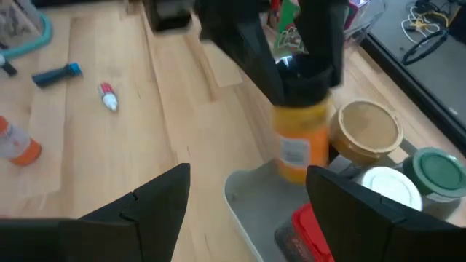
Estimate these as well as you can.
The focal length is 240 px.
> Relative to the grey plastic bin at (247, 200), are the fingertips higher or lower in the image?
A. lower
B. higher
B
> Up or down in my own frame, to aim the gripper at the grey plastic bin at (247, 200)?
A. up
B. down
B
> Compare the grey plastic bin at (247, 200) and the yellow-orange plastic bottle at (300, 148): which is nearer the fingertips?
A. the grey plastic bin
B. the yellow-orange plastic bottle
B
